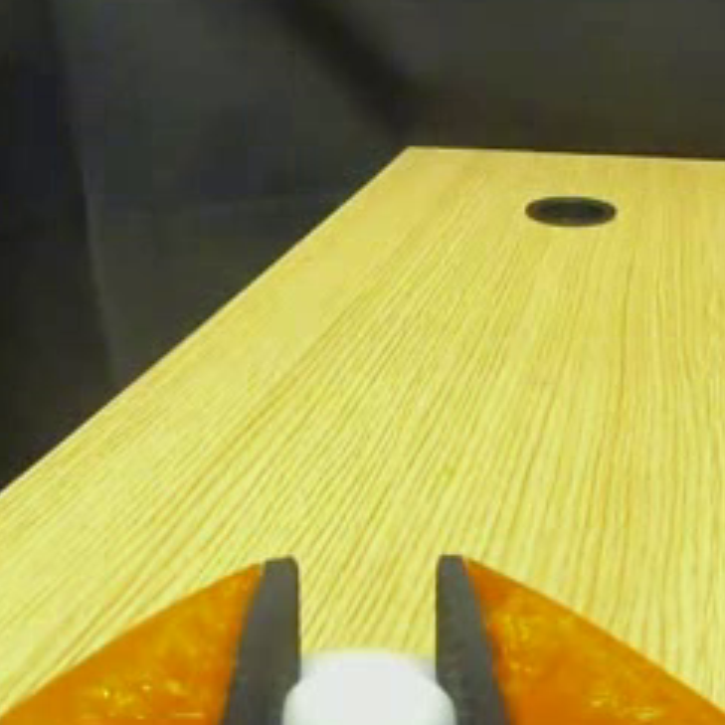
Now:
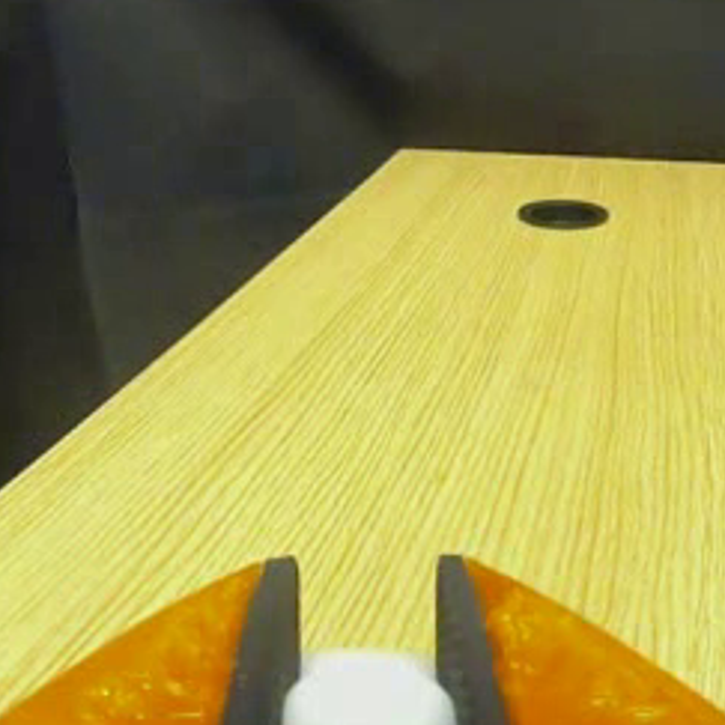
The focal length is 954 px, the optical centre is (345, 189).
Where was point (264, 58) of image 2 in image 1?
[271, 56]
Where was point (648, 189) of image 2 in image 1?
[656, 186]
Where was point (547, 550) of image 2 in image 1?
[552, 548]
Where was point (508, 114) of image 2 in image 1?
[516, 112]
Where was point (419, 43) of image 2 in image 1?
[427, 41]
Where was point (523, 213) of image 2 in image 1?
[531, 210]
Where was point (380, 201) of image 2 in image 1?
[388, 199]
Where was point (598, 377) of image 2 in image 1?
[605, 374]
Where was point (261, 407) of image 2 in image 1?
[268, 403]
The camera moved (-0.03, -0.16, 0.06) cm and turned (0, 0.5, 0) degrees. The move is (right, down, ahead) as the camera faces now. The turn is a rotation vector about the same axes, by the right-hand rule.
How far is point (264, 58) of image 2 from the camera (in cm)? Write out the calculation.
Same point in image 1: (271, 56)
Lens distortion: too large to triangulate
Estimated depth ~ 70.5 cm
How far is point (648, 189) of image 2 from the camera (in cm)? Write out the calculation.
Same point in image 1: (656, 186)
Lens distortion: too large to triangulate
Estimated depth ~ 60.2 cm
